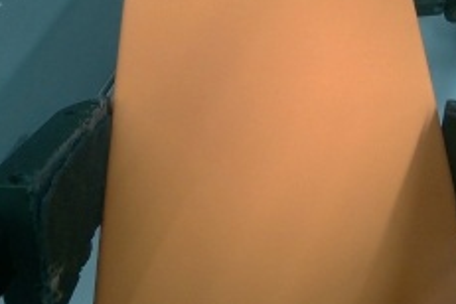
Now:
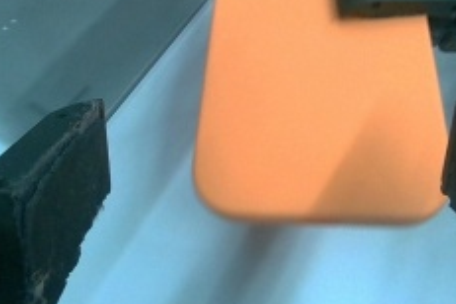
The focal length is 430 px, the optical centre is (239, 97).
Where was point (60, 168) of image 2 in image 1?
on the gripper
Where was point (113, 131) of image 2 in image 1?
hidden
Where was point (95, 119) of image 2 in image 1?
on the gripper
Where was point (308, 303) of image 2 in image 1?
out of view
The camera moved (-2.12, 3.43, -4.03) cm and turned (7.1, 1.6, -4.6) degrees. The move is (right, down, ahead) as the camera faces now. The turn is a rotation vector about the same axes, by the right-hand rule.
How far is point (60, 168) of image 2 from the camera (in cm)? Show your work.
Same point in image 1: it moves with the camera, so can't triangulate
Depth ≈ 6.8 cm
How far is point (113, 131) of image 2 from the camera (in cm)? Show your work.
Same point in image 1: hidden, so can't triangulate
Depth ≈ 20.0 cm
